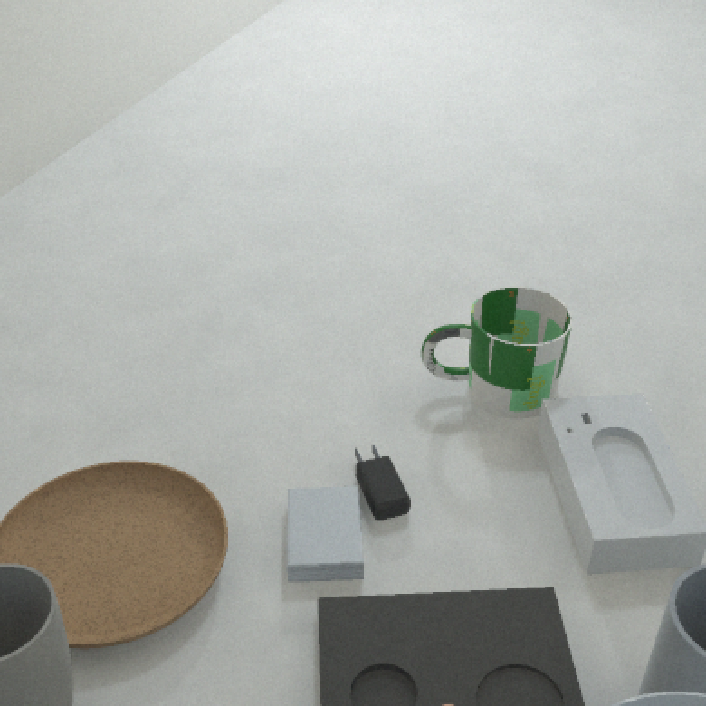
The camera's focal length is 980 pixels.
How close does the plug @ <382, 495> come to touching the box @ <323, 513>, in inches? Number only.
0.2
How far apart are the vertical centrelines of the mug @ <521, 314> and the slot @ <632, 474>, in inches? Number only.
5.5
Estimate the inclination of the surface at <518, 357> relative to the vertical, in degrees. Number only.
2
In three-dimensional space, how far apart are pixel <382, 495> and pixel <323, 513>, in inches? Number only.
1.7
